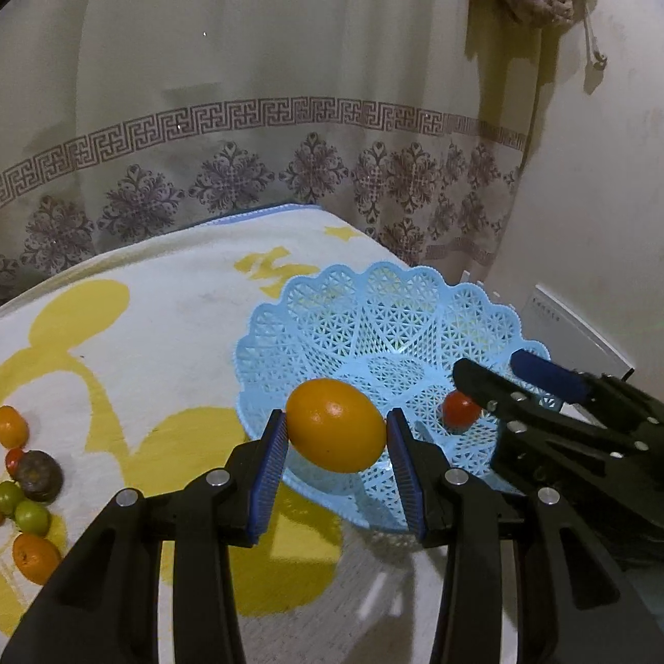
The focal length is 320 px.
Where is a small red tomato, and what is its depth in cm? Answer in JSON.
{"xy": [460, 411], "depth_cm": 19.5}
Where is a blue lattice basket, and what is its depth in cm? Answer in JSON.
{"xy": [389, 330], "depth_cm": 26.8}
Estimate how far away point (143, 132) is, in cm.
30.9
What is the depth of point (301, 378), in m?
0.224
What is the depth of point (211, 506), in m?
0.064
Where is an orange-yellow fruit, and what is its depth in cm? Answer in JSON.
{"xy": [335, 427], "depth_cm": 10.9}
